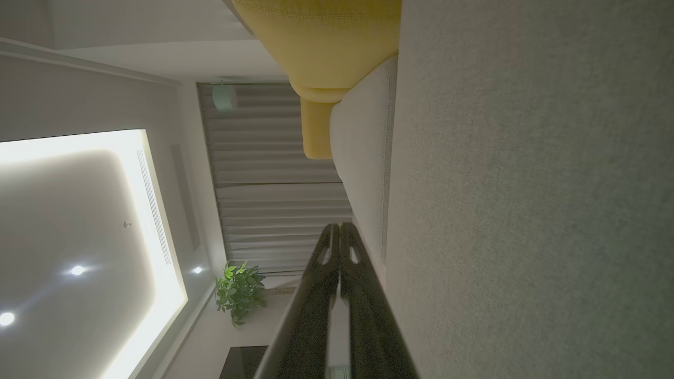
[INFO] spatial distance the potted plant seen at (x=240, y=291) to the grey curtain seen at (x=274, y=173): 5.7ft.
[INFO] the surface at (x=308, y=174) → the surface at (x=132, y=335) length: 9.3ft.
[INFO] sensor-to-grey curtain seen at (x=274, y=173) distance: 12.8ft.
